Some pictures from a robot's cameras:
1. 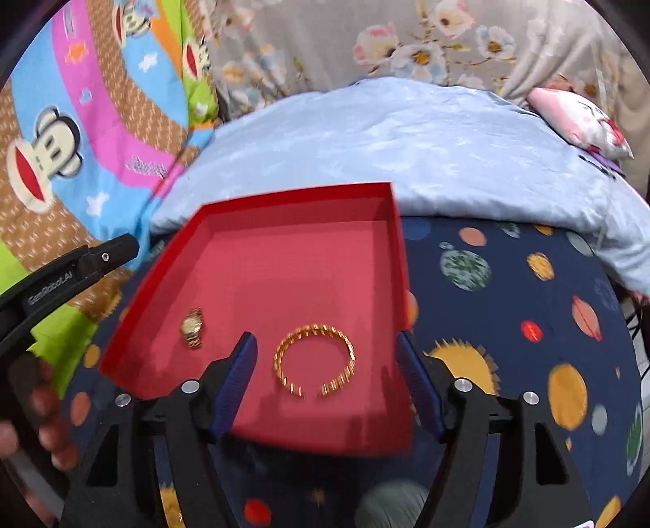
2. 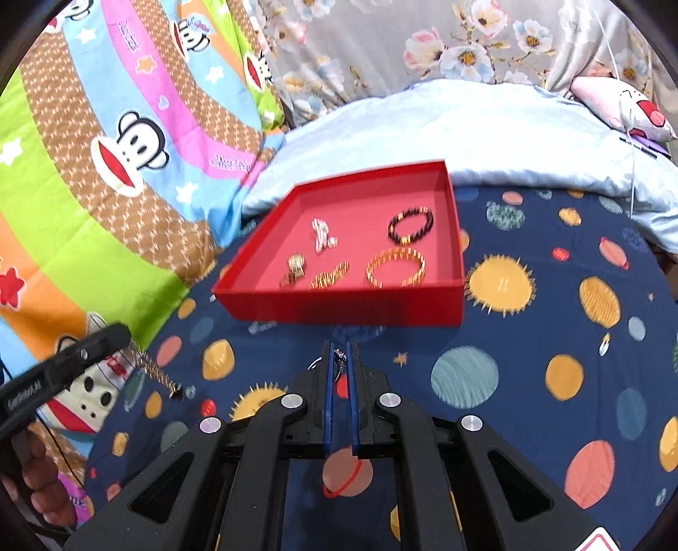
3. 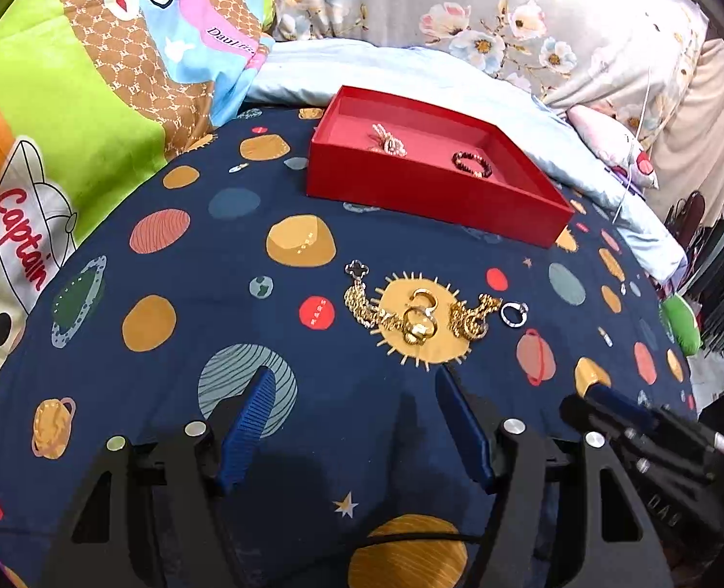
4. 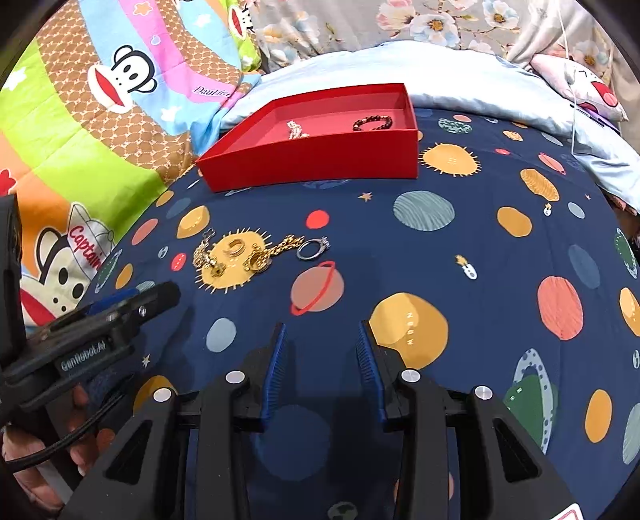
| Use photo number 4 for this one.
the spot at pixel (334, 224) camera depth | 19.3 centimetres |
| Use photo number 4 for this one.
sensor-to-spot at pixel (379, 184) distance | 21.1 centimetres |
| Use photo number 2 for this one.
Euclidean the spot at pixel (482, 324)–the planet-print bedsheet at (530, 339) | 4.3 centimetres |
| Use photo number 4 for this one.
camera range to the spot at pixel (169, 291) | 14.2 centimetres |
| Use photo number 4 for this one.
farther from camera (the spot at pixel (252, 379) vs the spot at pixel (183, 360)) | the spot at pixel (183, 360) |
